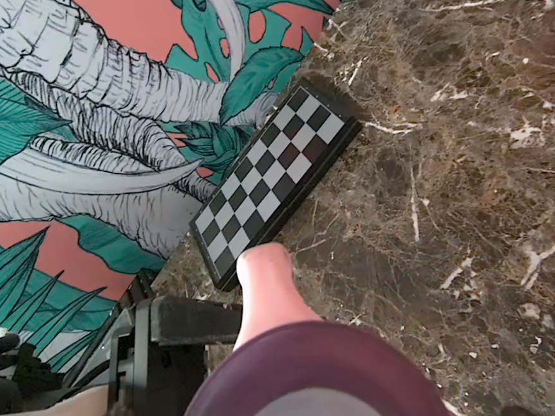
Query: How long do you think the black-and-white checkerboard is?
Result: 11 inches, roughly.
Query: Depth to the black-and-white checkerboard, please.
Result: Estimated at 23 inches.
